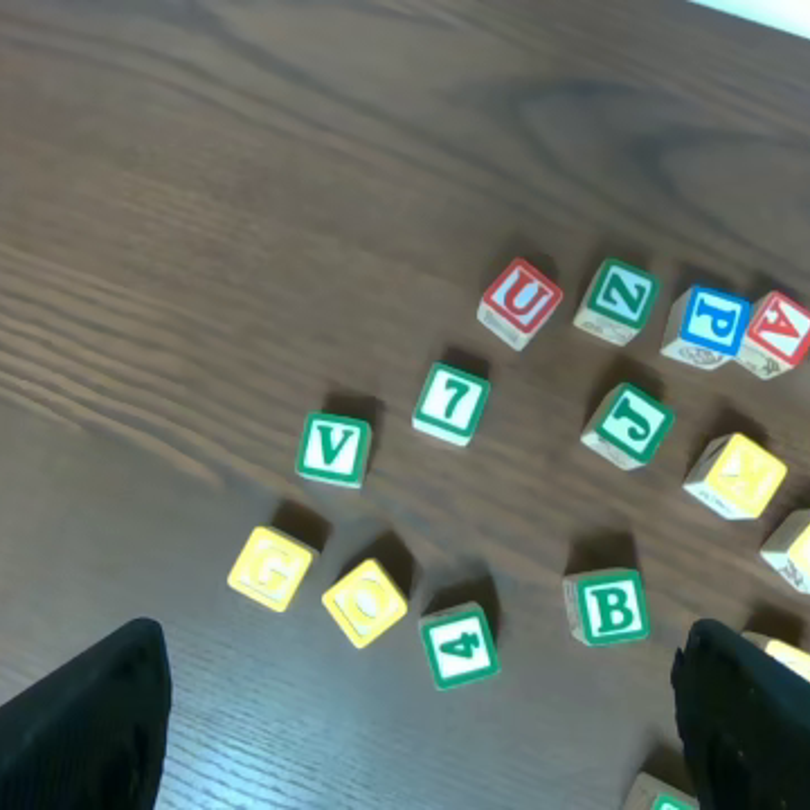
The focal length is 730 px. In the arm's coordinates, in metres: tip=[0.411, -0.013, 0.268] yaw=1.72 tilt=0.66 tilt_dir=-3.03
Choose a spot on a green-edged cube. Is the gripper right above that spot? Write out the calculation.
Green-edged cube: at (453, 392)
Going straight down, the gripper lands at: (398, 587)
Error right in the picture ≈ 0.025 m
Error up in the picture ≈ 0.091 m
Picture right, in the arm's axes = (cos(yaw), sin(yaw)) = (cos(1.72), sin(1.72)) = (-0.149, 0.989)
Picture up, in the arm's axes = (-sin(yaw), cos(yaw)) = (-0.989, -0.149)
Move = error right * picture right + error up * picture up = 0.025 * (-0.149, 0.989) + 0.091 * (-0.989, -0.149) = (-0.094, 0.011) m
New position = tip + move = (0.411, -0.013) + (-0.094, 0.011) = (0.317, -0.002) m
Length of the move = sqrt((-0.094)^2 + 0.011^2) = 0.095 m
Lined up (within 0.02 m)? 0.095 >= 0.02, so no
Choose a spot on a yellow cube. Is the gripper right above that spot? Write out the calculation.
Yellow cube: at (363, 599)
Going straight down, the gripper lands at: (398, 587)
Error right in the picture ≈ -0.016 m
Error up in the picture ≈ -0.006 m
Picture right, in the arm's axes = (cos(yaw), sin(yaw)) = (cos(1.72), sin(1.72)) = (-0.149, 0.989)
Picture up, in the arm's axes = (-sin(yaw), cos(yaw)) = (-0.989, -0.149)
Move = error right * picture right + error up * picture up = -0.016 * (-0.149, 0.989) + (-0.006) * (-0.989, -0.149) = (0.008, -0.015) m
New position = tip + move = (0.411, -0.013) + (0.008, -0.015) = (0.419, -0.028) m
Length of the move = sqrt(0.008^2 + (-0.015)^2) = 0.017 m
Lined up (within 0.02 m)? 0.017 < 0.02, so yes
